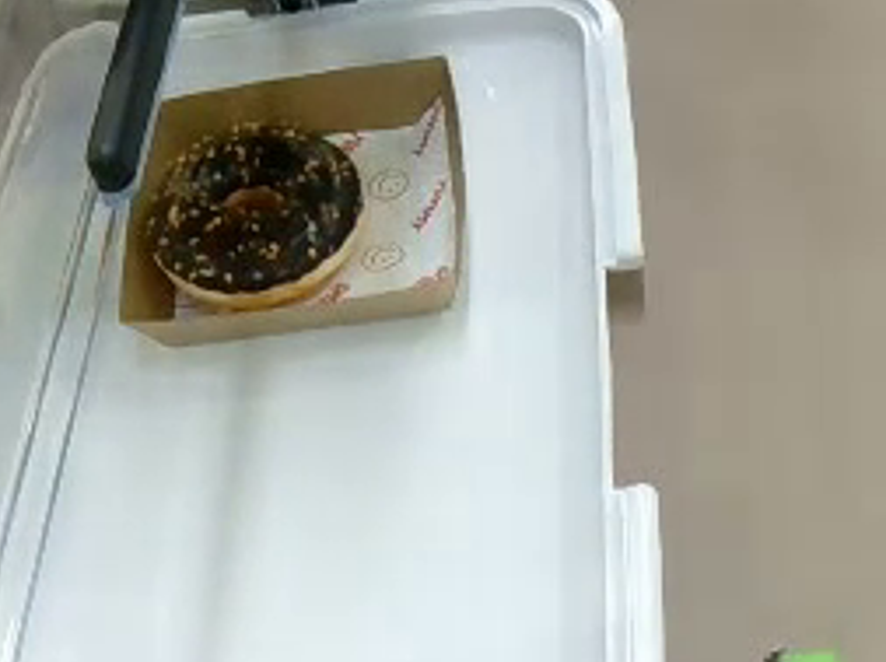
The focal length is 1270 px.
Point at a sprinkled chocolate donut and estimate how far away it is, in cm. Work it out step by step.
Position in the image: (250, 222)
Edges: (148, 217), (358, 217)
Apparent size = 358 − 148 = 210 px
Real size ≈ 9.4 cm
Distance from the camera = focal length × real size / apparent size = 1270 × 9.4 / 210 = 56.8 cm
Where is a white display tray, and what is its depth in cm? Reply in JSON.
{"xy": [327, 621], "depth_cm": 44.6}
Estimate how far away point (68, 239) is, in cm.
57.3
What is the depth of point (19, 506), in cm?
50.5
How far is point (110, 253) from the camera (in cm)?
56.7
